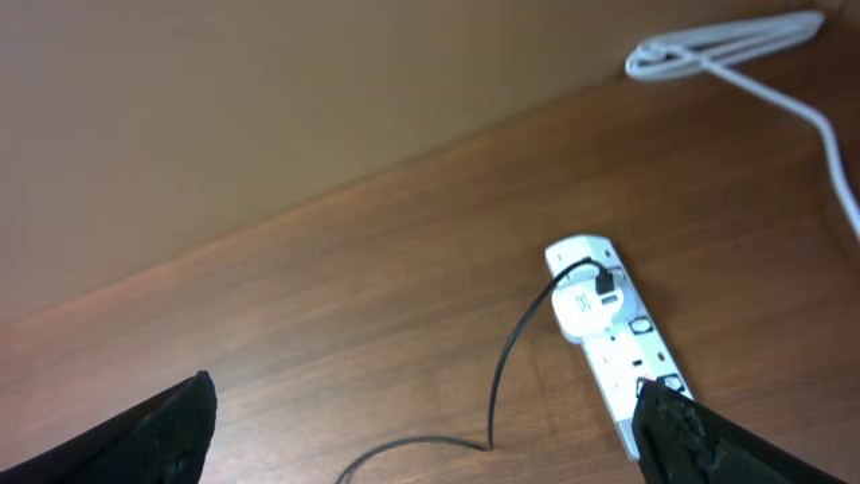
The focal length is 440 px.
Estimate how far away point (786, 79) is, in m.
0.497
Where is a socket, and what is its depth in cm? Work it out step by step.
Pixel: (628, 355)
Opposite edges: (586, 356), (653, 321)
Size in the image = √((653 - 586)² + (356 - 321)²) = 76 px
Real size ≈ 6.9 cm
Distance = focal length · real size / size in the image = 440 · 6.9 / 76 = 39.9 cm
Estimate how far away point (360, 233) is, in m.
0.563
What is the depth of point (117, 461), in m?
0.066
